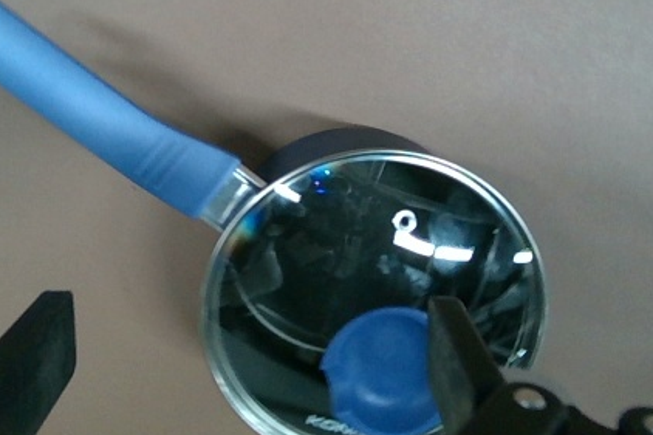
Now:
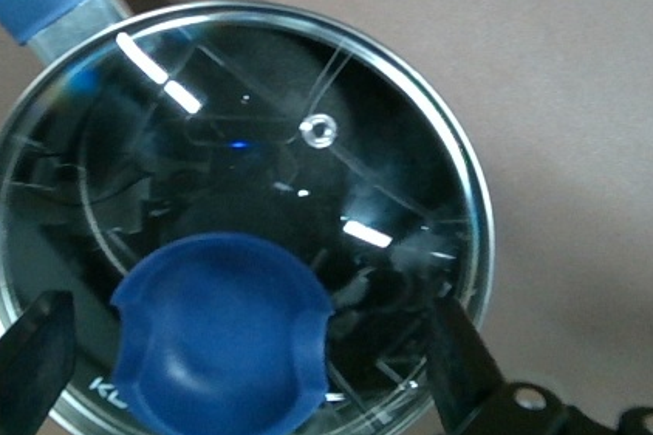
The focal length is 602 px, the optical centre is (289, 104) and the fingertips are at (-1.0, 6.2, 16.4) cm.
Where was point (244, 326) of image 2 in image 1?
[401, 359]
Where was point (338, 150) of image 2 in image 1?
[421, 229]
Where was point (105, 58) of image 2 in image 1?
[255, 216]
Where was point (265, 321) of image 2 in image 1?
[412, 353]
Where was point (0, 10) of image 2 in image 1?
[178, 204]
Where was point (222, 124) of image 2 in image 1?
[342, 237]
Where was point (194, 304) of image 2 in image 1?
[368, 355]
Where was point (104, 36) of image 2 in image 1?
[253, 205]
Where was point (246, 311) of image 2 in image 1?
[400, 351]
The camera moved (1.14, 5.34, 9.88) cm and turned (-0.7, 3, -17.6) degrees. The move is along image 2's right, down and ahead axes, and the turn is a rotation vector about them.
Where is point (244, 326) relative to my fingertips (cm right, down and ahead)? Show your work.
In image 1: (401, 359)
Lens distortion: small
With the camera's turn undone = (401, 359) rotated by (0.7, -3, 17.6) degrees = (289, 366)
Parallax in x = 289 − 244 = 45 px
Pixels from centre = 289 − 289 = 0 px
Depth = (focal length × move right − pixels from centre × move ahead) ÷ parallax = (602 × 1.14 − 0 × 9.88) ÷ 45 = (686.28 − 0) ÷ 45 = 686.28 ÷ 45 = 15.3 cm
Right of the camera = (x − centre x) × depth ÷ focal length = (244 − 289) × 15.3 ÷ 602 = -1.1 cm
Down from the camera = (y − centre y) × depth ÷ focal length = (326 − 104) × 15.3 ÷ 602 = 5.6 cm
From the fingertips = (right, down, depth) − fingertips = (-1.1, 5.6, 15.3) − (-1.0, 6.2, 16.4) = (-0.1, -0.6, -1.1) cm
Is that point where the fingertips would close? yes
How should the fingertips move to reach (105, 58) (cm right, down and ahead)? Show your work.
In image 1: (255, 216)
Lens distortion: small
With the camera's turn undone = (255, 216) rotated by (0.7, -3, 17.6) degrees = (193, 189)
Parallax in y = 189 − 58 = 131 px
Pixels from centre = 189 − 104 = 85 px
Depth = (focal length × move down − pixels from centre × move ahead) ÷ parallax = (602 × 5.34 − 85 × 9.88) ÷ 131 = (3214.68 − 839.8) ÷ 131 = 2374.88 ÷ 131 = 18.1 cm
Right of the camera = (x − centre x) × depth ÷ focal length = (105 − 289) × 18.1 ÷ 602 = -5.5 cm
Down from the camera = (y − centre y) × depth ÷ focal length = (58 − 104) × 18.1 ÷ 602 = -1.4 cm
From the fingertips = (right, down, depth) − fingertips = (-5.5, -1.4, 18.1) − (-1.0, 6.2, 16.4) = (-4.5, -7.6, 1.7) cm
Is that point where the fingertips would close? no
